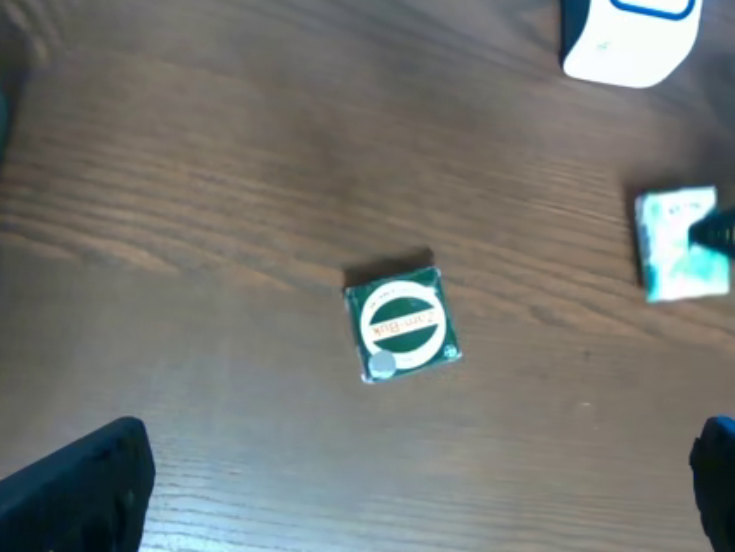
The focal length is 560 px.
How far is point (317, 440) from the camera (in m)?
0.36
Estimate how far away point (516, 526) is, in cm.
37.9
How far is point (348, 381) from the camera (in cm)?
37.2
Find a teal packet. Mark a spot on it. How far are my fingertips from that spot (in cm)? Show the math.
Where the fingertips would meet: at (412, 451), depth ≈ 9.5 cm
Teal packet: at (403, 329), depth ≈ 36.2 cm
Forward = object depth − fingertip depth = 36.2 − 9.5 = 26.7 cm
Right of the fingertips ≈ -0.8 cm
Down from the fingertips ≈ 1.6 cm
Straight-line distance = √(forward² + right² + down²) = √(26.7² + (-0.8)² + 1.6²) = 26.8 cm
